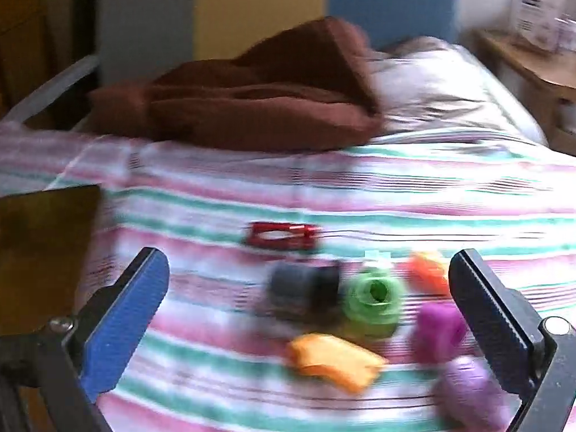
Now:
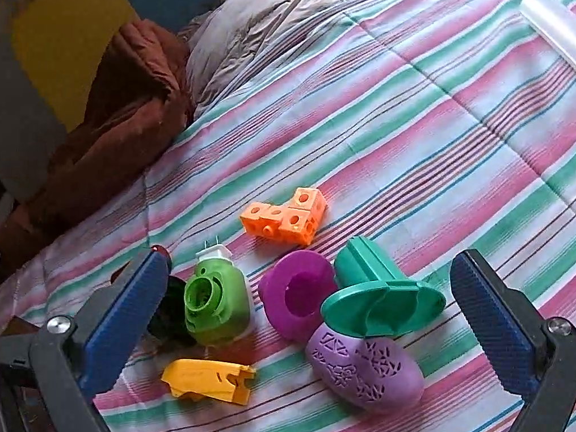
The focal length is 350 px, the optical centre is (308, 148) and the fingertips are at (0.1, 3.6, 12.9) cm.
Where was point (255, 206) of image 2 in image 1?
[426, 250]
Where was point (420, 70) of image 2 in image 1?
[554, 223]
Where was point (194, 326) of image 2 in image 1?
[358, 315]
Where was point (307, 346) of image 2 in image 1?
[439, 368]
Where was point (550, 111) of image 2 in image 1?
out of view
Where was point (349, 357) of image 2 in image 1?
[477, 385]
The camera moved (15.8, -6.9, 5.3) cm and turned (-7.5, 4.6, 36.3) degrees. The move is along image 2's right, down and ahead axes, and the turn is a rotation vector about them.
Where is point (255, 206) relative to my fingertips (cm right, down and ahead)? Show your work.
Same point in image 1: (426, 250)
Lens distortion: too large to triangulate
Depth by eye ~ 27.9 cm
Right of the camera = (x - centre x) * depth / focal length = (255 - 308) * 27.9 / 350 = -4.2 cm
Down from the camera = (y - centre y) * depth / focal length = (206 - 148) * 27.9 / 350 = 4.6 cm
Offset = (right, down, depth) - fingertips = (-4.2, 4.6, 27.9) - (0.1, 3.6, 12.9) = (-4.3, 1.0, 15.0) cm
Between the fingers? no
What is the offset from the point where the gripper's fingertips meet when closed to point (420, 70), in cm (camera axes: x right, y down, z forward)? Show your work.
Same point in image 1: (554, 223)
Lens distortion: too large to triangulate
Depth by eye ~ 32.5 cm
Right of the camera ~ 11.0 cm
Down from the camera ~ -7.7 cm
Offset = (right, down, depth) - fingertips = (11.0, -7.7, 32.5) - (0.1, 3.6, 12.9) = (10.9, -11.3, 19.6) cm
Between the fingers? no
